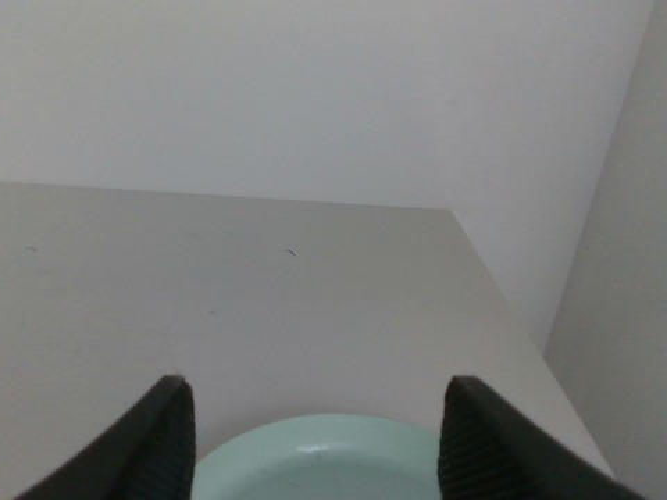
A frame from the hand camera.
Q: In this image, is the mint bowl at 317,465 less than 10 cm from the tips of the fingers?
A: Nope.
